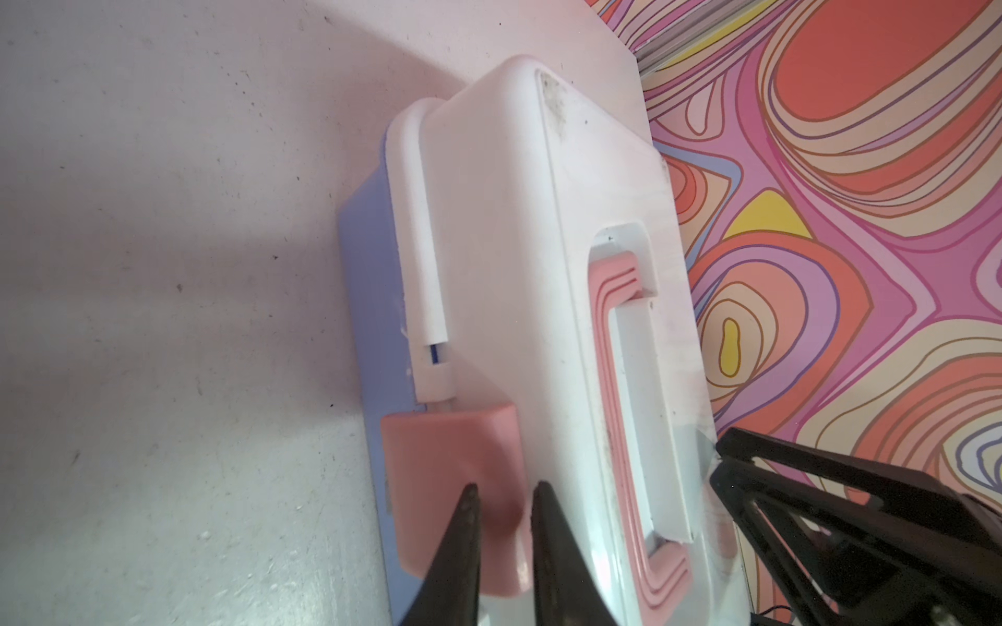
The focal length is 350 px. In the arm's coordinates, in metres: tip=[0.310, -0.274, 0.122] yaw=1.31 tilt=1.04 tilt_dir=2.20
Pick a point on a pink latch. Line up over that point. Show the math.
Pink latch: pixel (450, 450)
Where the gripper would land: (502, 509)
Offset right in the image ~ -0.006 m
Offset up in the image ~ 0.014 m
Image right, in the arm's axes = (cos(yaw), sin(yaw)) = (cos(1.31), sin(1.31)) = (0.258, 0.966)
Image up, in the arm's axes = (-sin(yaw), cos(yaw)) = (-0.966, 0.258)
Move = offset right * image right + offset up * image up = -0.006 * (0.258, 0.966) + 0.014 * (-0.966, 0.258) = (-0.015, -0.002) m
Goal = tip + move = (0.310, -0.274) + (-0.015, -0.002) = (0.295, -0.276) m
Distance to move = sqrt((-0.015)**2 + (-0.002)**2) = 0.015 m
Lined up before the move (within 0.02 m)? 0.015 < 0.02, so yes
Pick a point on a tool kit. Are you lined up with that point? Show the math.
Tool kit: pixel (515, 244)
Where the gripper would land: (502, 509)
Offset right in the image ~ -0.005 m, after correcting for the viewing angle (in raw pixels, the point is right of the landing spot)
Offset up in the image ~ 0.068 m
Image right, in the arm's axes = (cos(yaw), sin(yaw)) = (cos(1.31), sin(1.31)) = (0.258, 0.966)
Image up, in the arm's axes = (-sin(yaw), cos(yaw)) = (-0.966, 0.258)
Move = offset right * image right + offset up * image up = -0.005 * (0.258, 0.966) + 0.068 * (-0.966, 0.258) = (-0.067, 0.013) m
Goal = tip + move = (0.310, -0.274) + (-0.067, 0.013) = (0.243, -0.261) m
Distance to move = sqrt((-0.067)**2 + 0.013**2) = 0.068 m
Lined up (within 0.02 m)? 0.068 >= 0.02, so no
